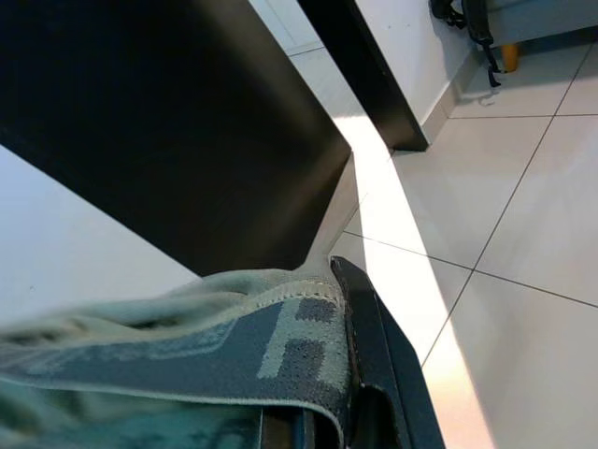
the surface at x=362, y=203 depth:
131.5 centimetres
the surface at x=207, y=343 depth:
9.4 centimetres
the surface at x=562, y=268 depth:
83.3 centimetres
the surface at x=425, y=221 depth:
110.5 centimetres
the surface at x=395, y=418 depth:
6.2 centimetres
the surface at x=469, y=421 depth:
78.3 centimetres
